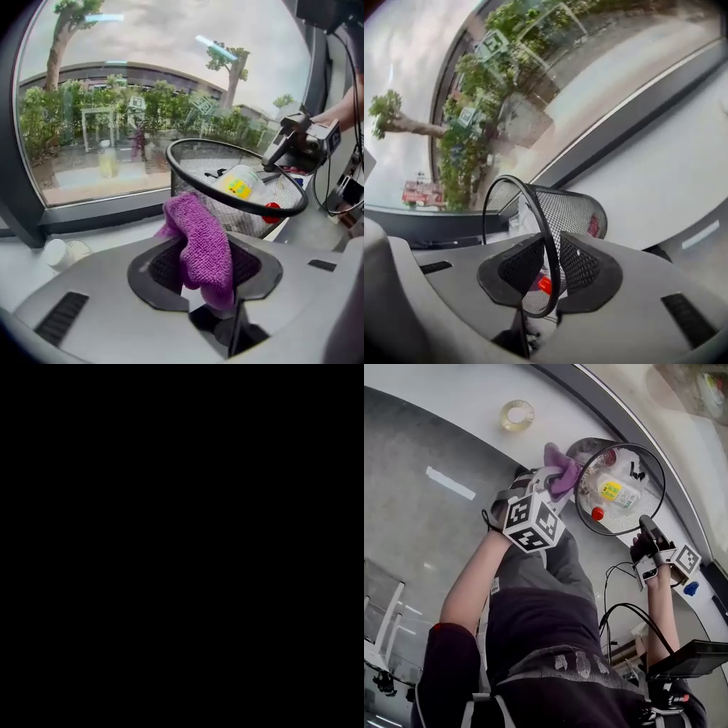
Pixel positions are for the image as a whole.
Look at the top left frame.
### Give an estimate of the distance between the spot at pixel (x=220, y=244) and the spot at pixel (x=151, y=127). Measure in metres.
About 0.359 m

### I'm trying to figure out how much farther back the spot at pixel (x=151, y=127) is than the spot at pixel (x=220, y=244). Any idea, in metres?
About 0.250 m

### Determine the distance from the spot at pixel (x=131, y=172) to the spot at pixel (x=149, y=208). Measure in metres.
About 0.149 m

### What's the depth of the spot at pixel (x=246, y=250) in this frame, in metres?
About 0.060 m

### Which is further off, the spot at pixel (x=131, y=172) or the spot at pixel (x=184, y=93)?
The spot at pixel (x=131, y=172)

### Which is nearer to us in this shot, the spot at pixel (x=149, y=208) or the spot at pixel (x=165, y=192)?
The spot at pixel (x=149, y=208)

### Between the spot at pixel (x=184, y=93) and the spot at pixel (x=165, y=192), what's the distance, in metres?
About 0.337 m

